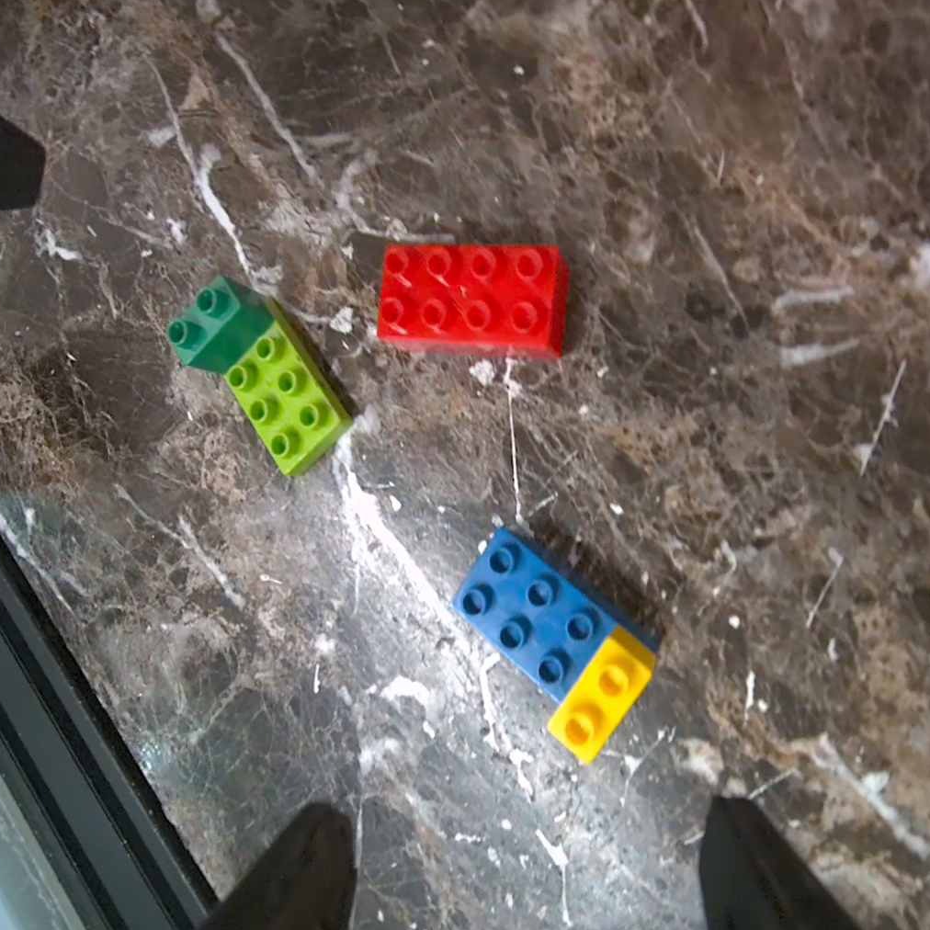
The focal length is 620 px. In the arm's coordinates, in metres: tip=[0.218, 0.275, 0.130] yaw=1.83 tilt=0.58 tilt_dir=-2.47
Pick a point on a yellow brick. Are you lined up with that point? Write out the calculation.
Yellow brick: at (618, 673)
Going straight down, the gripper lands at: (604, 695)
Gap right in the image ≈ 0.003 m
Gap up in the image ≈ 0.005 m
Image right, in the arm's axes = (cos(yaw), sin(yaw)) = (cos(1.83), sin(1.83)) = (-0.256, 0.967)
Image up, in the arm's axes = (-sin(yaw), cos(yaw)) = (-0.967, -0.256)
Move = gap right × image right + gap up × image up = 0.003 × (-0.256, 0.967) + 0.005 × (-0.967, -0.256) = (-0.006, 0.002) m
Goal = tip + move = (0.218, 0.275) + (-0.006, 0.002) = (0.212, 0.277) m
Length of the move = √((-0.006)² + 0.002²) = 0.006 m
Lined up (within 0.02 m)? 0.006 < 0.02, so yes
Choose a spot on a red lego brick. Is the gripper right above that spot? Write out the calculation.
Red lego brick: at (465, 297)
Going straight down, the gripper lands at: (604, 695)
Gap right in the image ≈ -0.051 m
Gap up in the image ≈ 0.117 m
Image right, in the arm's axes = (cos(yaw), sin(yaw)) = (cos(1.83), sin(1.83)) = (-0.256, 0.967)
Image up, in the arm's axes = (-sin(yaw), cos(yaw)) = (-0.967, -0.256)
Move = gap right × image right + gap up × image up = -0.051 × (-0.256, 0.967) + 0.117 × (-0.967, -0.256) = (-0.100, -0.079) m
Goal = tip + move = (0.218, 0.275) + (-0.100, -0.079) = (0.118, 0.196) m
Length of the move = √((-0.100)² + (-0.079)²) = 0.127 m
Lined up (within 0.02 m)? 0.127 ≥ 0.02, so no
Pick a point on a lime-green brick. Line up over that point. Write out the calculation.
Lime-green brick: at (281, 389)
Going straight down, the gripper lands at: (604, 695)
Gap right in the image ≈ -0.128 m
Gap up in the image ≈ 0.092 m
Image right, in the arm's axes = (cos(yaw), sin(yaw)) = (cos(1.83), sin(1.83)) = (-0.256, 0.967)
Image up, in the arm's axes = (-sin(yaw), cos(yaw)) = (-0.967, -0.256)
Move = gap right × image right + gap up × image up = -0.128 × (-0.256, 0.967) + 0.092 × (-0.967, -0.256) = (-0.056, -0.147) m
Goal = tip + move = (0.218, 0.275) + (-0.056, -0.147) = (0.162, 0.128) m
Length of the move = √((-0.056)² + (-0.147)²) = 0.157 m
Lined up already (within 0.02 m)? 0.157 ≥ 0.02, so no
